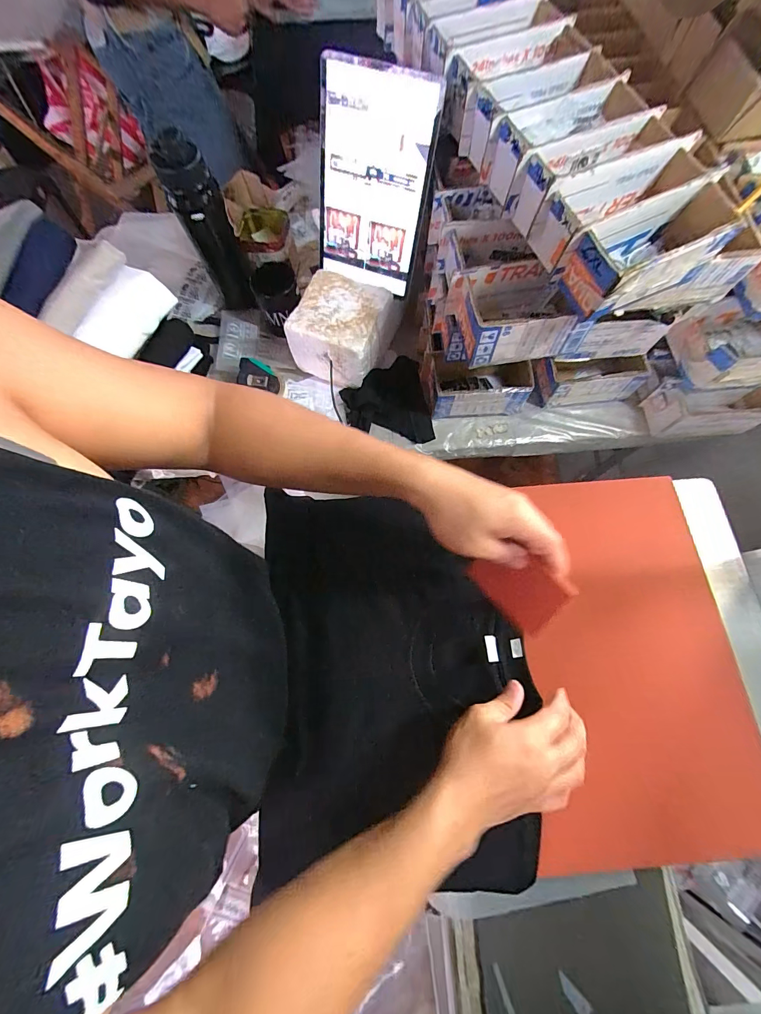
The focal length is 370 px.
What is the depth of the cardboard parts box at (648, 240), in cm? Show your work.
Edges: (560, 291), (732, 205)
Real size ≈ 21.5 cm
Size in the image = sqrt((732 - 560)^2 + (291 - 205)^2) = 192 px
Distance = focal length * real size / size in the image = 370 * 21.5 / 192 = 41.4 cm
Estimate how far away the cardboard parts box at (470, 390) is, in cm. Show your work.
Edges: (422, 384), (533, 384)
Real size ≈ 19.0 cm
Size in the image = 533 - 422 = 111 px
Distance = focal length * real size / size in the image = 370 * 19.0 / 111 = 63.3 cm
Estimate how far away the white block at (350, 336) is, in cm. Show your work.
Edges: (369, 284), (321, 380)
Real size ≈ 18.7 cm
Size in the image = sqrt((369 - 321)^2 + (380 - 284)^2) = 107 px
Distance = focal length * real size / size in the image = 370 * 18.7 / 107 = 64.7 cm
